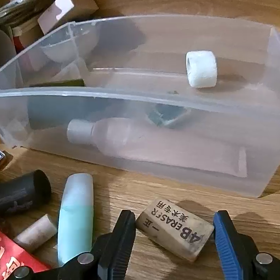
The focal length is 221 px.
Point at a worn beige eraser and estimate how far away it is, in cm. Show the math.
Position in the image: (176, 229)
Opposite edges: (163, 248), (184, 209)
Span in the image = sqrt((184 - 163)^2 + (248 - 209)^2) = 44 px
Physical span ≈ 2.5 cm
Distance from the camera = focal length * physical span / span in the image = 221 * 2.5 / 44 = 12.6 cm
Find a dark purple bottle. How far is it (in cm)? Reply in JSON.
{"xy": [16, 193], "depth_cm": 12.9}
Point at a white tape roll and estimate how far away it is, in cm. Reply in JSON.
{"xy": [201, 68], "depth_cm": 19.7}
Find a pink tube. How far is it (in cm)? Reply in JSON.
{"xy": [159, 146], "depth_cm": 13.0}
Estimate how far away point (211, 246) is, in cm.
12.6
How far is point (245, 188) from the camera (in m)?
0.14
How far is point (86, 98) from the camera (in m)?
0.11
